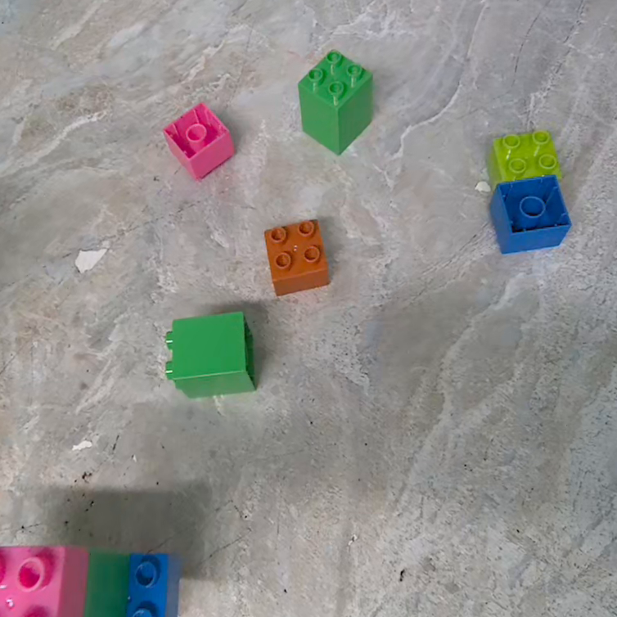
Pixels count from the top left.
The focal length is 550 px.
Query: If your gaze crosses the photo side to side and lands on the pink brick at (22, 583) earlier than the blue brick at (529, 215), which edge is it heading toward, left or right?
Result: right
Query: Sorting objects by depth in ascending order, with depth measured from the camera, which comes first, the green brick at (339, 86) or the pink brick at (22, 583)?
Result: the pink brick
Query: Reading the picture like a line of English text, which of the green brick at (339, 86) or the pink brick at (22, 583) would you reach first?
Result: the pink brick
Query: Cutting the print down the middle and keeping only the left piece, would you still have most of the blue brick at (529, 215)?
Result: no
